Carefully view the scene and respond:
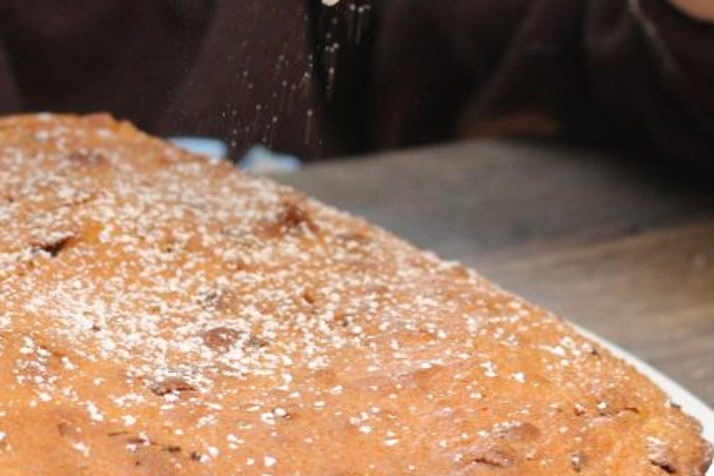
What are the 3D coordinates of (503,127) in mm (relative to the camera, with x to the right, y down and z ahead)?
(93, -71, 1202)

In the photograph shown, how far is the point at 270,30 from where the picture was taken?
71 cm

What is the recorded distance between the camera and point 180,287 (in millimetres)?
643

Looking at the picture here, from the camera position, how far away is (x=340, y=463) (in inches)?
21.4

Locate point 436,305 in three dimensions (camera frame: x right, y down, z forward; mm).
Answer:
(28, 23, 656)

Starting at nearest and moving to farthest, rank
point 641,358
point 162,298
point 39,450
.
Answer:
point 39,450 → point 162,298 → point 641,358

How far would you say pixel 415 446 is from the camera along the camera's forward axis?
21.9 inches

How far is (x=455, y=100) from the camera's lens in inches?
48.0

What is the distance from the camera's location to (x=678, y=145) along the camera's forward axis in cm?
101

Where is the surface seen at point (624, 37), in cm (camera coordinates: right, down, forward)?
(15, -11, 105)

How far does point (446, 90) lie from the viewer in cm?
122

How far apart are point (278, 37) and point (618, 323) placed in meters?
0.21

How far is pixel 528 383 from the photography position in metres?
0.60

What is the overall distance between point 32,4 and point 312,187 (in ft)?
0.79

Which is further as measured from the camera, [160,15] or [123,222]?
[160,15]

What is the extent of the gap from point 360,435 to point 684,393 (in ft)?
0.61

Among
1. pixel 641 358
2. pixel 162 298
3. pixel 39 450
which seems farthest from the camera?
pixel 641 358

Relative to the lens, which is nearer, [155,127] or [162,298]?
[162,298]

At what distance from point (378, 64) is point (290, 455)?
2.22 ft

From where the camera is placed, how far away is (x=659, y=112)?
102cm

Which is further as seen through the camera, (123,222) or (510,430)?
(123,222)

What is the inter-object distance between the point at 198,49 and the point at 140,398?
0.26 m

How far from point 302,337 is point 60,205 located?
0.42 feet
